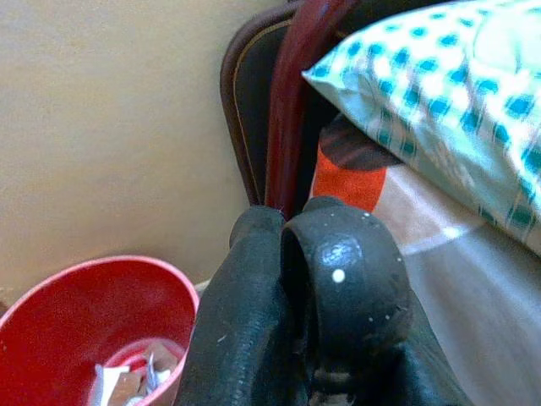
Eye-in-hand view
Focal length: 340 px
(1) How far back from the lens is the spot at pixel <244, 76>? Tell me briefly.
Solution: From the lens, the spot at pixel <244, 76> is about 43.2 centimeters away.
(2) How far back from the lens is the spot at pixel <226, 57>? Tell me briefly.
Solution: From the lens, the spot at pixel <226, 57> is about 41.7 centimeters away.
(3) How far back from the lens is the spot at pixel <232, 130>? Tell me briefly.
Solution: From the lens, the spot at pixel <232, 130> is about 49.6 centimeters away.
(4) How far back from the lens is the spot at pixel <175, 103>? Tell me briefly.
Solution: From the lens, the spot at pixel <175, 103> is about 45.9 centimeters away.
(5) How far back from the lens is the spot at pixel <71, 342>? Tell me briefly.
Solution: From the lens, the spot at pixel <71, 342> is about 59.9 centimeters away.
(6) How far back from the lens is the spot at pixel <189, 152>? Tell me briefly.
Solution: From the lens, the spot at pixel <189, 152> is about 51.5 centimeters away.
